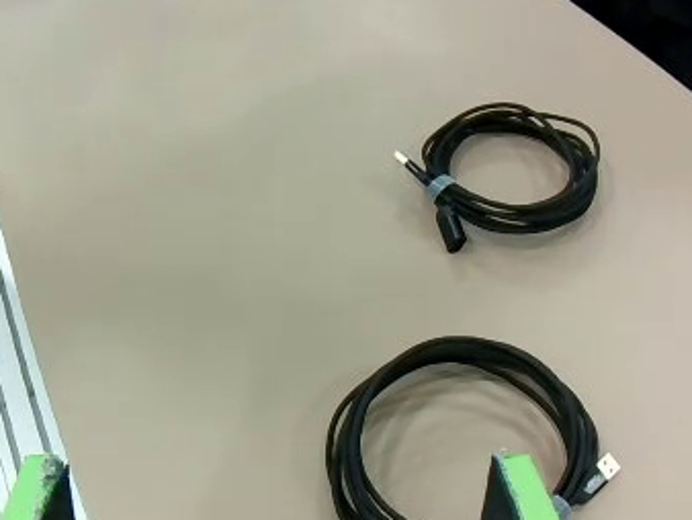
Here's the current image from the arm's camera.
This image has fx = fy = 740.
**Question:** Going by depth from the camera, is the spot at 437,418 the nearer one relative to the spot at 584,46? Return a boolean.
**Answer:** true

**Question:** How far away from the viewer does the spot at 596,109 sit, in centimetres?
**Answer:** ~61.4 cm

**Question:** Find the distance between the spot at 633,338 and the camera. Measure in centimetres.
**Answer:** ~46.9 cm

